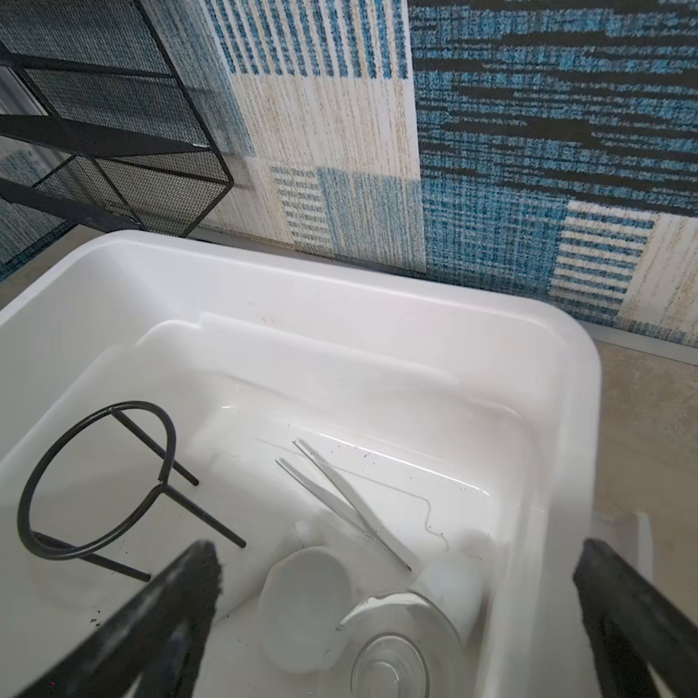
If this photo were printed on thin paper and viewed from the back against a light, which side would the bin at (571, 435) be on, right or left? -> Left
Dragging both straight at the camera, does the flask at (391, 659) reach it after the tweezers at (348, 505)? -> No
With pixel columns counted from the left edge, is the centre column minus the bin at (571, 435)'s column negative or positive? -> Negative
